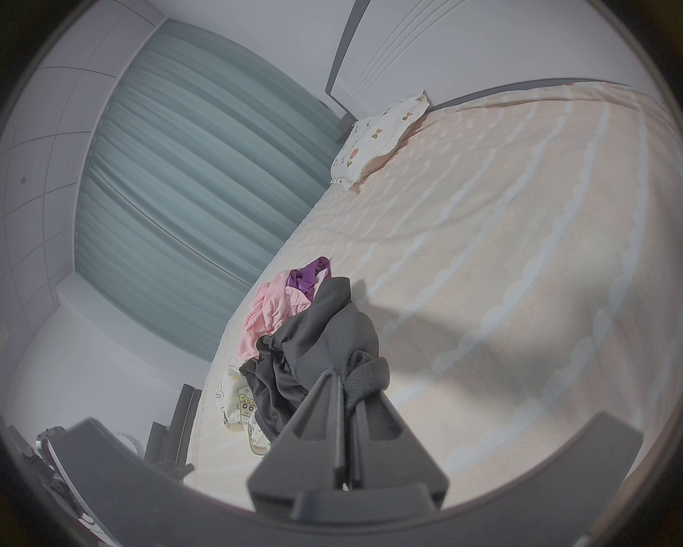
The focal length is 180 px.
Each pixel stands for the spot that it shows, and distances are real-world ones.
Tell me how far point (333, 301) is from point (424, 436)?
0.179m

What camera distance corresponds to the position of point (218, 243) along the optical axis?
151.3 cm

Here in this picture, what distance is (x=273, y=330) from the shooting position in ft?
1.362

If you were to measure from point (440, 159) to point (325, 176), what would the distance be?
1.338m

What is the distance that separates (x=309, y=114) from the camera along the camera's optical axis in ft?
3.878

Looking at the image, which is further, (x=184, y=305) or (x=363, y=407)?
(x=184, y=305)

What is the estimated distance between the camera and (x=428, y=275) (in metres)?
0.216

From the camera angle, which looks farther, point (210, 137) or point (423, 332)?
point (210, 137)

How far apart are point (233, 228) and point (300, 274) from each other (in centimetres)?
142.3

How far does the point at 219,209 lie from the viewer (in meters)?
1.375

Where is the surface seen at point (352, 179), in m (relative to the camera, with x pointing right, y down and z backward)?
(0.041, -0.337, -0.613)

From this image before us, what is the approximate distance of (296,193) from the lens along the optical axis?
4.833 ft

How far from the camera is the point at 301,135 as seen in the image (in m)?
1.257

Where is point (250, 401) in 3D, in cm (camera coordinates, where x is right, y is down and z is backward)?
(-17.0, 24.1, -28.3)

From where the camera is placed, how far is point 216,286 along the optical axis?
1705 mm

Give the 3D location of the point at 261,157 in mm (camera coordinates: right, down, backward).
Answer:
(-641, -940, -1260)

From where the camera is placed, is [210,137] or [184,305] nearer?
[210,137]

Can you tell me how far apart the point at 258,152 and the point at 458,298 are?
165.6 cm

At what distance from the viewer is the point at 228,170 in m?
1.241

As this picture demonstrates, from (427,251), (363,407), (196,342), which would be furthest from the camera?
(196,342)

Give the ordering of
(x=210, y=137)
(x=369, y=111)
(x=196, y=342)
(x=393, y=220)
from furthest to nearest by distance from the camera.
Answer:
(x=196, y=342) > (x=210, y=137) > (x=369, y=111) > (x=393, y=220)

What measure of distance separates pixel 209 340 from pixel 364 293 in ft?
8.694

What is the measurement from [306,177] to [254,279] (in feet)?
3.578
